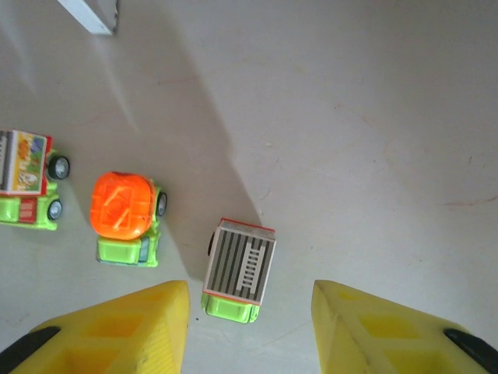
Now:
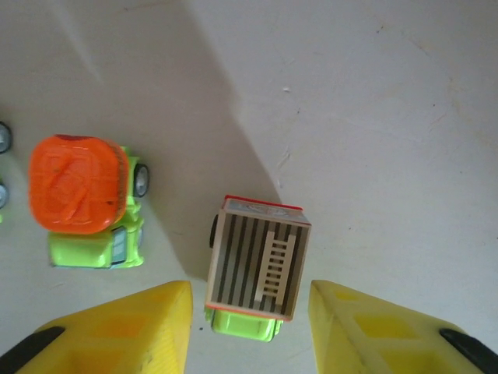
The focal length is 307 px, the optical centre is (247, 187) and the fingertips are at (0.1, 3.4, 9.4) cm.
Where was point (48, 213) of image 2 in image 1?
[102, 224]
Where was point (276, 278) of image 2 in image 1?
[251, 275]
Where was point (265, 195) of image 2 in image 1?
[250, 219]
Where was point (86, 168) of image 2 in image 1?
[130, 195]
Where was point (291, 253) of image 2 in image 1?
[262, 258]
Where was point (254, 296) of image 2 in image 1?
[236, 286]
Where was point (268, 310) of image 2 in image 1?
[245, 297]
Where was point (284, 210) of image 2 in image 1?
[261, 230]
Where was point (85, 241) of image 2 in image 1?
[123, 245]
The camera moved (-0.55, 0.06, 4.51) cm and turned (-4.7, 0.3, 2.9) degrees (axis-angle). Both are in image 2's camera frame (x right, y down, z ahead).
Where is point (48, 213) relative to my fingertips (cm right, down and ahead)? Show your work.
Same point in image 1: (102, 224)
Lens distortion: small
With the camera's turn undone = (102, 224) rotated by (4.7, -0.3, -2.9) degrees = (103, 206)
Parallax in x = 103 - 48 = 55 px
Pixels from centre = 103 - 247 = -144 px
Depth = (focal length · move right - pixels from centre · move ahead) / parallax = (307 · (-0.55) - (-144) · 4.51) / 55 = (-168.85 - (-649.44)) / 55 = 480.59 / 55 = 8.7 cm
Right of the camera = (x - centre x) · depth / focal length = (48 - 247) · 8.7 / 307 = -5.6 cm
Down from the camera = (y - centre y) · depth / focal length = (213 - 187) · 8.7 / 307 = 0.7 cm
Offset = (right, down, depth) - fingertips = (-5.6, 0.7, 8.7) - (0.1, 3.4, 9.4) = (-5.7, -2.7, -0.7) cm
Between the fingers? no
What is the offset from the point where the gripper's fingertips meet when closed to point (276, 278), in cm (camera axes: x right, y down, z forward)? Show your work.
Same point in image 1: (251, 275)
Lens distortion: small
With the camera's turn undone = (251, 275) rotated by (4.7, -0.3, -2.9) degrees = (253, 248)
Parallax in y = 248 - 278 = -30 px
Pixels from centre = 248 - 187 = 61 px
Depth = (focal length · move down - pixels from centre · move ahead) / parallax = (307 · 0.06 - 61 · 4.51) / (-30) = (18.42 - 275.11) / (-30) = -256.69 / (-30) = 8.6 cm
Right of the camera = (x - centre x) · depth / focal length = (276 - 247) · 8.6 / 307 = 0.8 cm
Down from the camera = (y - centre y) · depth / focal length = (278 - 187) · 8.6 / 307 = 2.5 cm
Offset = (right, down, depth) - fingertips = (0.8, 2.5, 8.6) - (0.1, 3.4, 9.4) = (0.7, -0.9, -0.8) cm
Between the fingers? maybe
